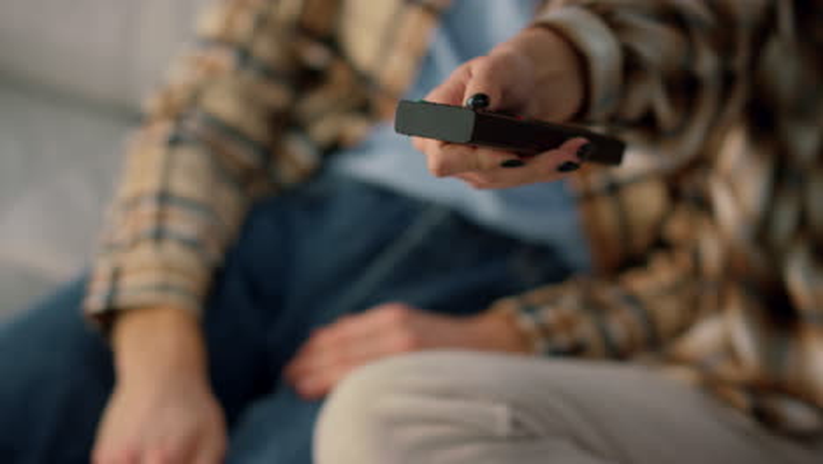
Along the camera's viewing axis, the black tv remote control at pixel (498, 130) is 56 cm out.
